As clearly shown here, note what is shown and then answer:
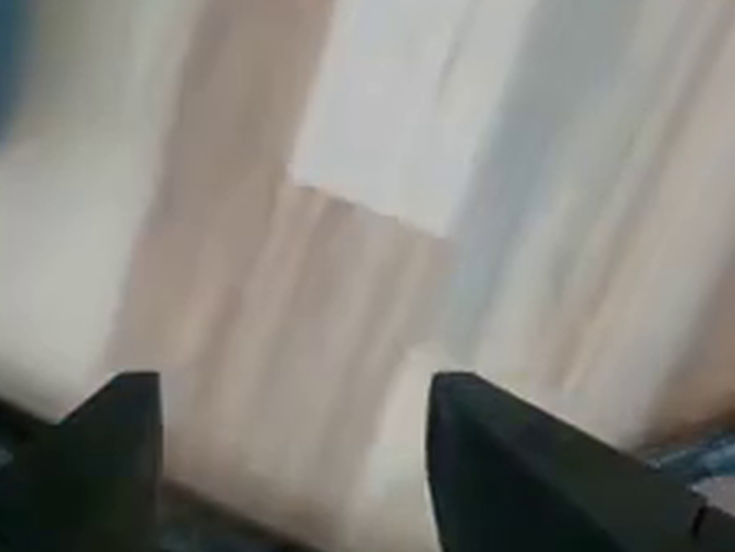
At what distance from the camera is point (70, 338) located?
0.306 m

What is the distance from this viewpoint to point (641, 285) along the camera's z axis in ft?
0.840

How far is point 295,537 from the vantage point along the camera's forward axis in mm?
309

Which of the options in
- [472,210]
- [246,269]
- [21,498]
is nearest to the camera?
[21,498]

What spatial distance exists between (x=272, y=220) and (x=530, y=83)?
73mm

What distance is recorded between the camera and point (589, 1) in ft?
0.773

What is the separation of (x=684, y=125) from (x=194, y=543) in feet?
0.558

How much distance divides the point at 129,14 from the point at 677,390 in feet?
0.531

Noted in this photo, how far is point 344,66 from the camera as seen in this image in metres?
0.255

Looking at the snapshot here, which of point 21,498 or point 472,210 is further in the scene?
point 472,210

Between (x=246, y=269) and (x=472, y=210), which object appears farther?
(x=246, y=269)

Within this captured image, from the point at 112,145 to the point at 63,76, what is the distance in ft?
0.074

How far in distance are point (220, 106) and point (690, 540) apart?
21.2 cm

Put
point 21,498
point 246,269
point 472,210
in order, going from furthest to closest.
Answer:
point 246,269
point 472,210
point 21,498

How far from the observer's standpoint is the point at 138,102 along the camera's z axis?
0.273m

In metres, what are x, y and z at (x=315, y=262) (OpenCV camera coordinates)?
(-0.014, -0.004, 0.276)

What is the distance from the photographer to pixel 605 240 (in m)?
0.254

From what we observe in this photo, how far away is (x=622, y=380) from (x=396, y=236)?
0.063 meters

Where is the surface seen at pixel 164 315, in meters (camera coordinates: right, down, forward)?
(-0.057, 0.011, 0.294)

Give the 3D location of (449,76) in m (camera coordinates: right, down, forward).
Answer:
(0.018, -0.046, 0.249)

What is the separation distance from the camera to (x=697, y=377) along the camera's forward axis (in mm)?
260

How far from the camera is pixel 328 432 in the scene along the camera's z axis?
0.963 ft
